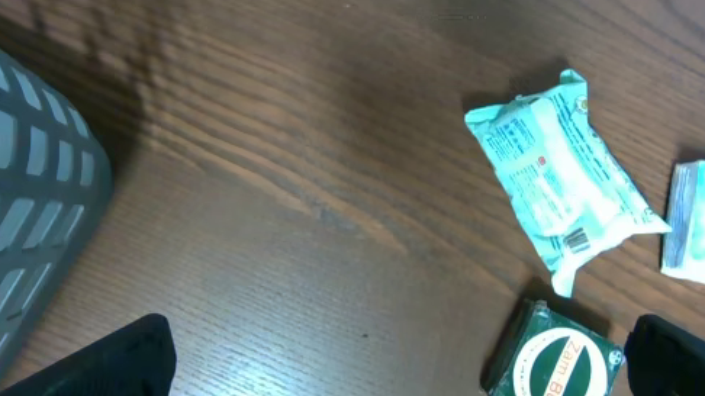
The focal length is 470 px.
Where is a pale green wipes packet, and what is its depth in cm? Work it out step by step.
Pixel: (582, 209)
Edges: (526, 97), (607, 249)
Span in the image = √((607 − 526)² + (249 − 97)²) = 172 px
Real span ≈ 10.0 cm
Distance = focal length × real span ÷ span in the image = 470 × 10.0 ÷ 172 = 27.3 cm
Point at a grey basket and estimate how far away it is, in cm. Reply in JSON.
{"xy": [21, 180], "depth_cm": 17.9}
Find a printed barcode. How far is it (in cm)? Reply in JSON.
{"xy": [578, 241], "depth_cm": 27.2}
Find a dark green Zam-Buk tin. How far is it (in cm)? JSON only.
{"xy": [549, 377], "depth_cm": 26.7}
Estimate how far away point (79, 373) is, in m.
0.069
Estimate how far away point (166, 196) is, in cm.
28.5
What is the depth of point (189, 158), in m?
0.289
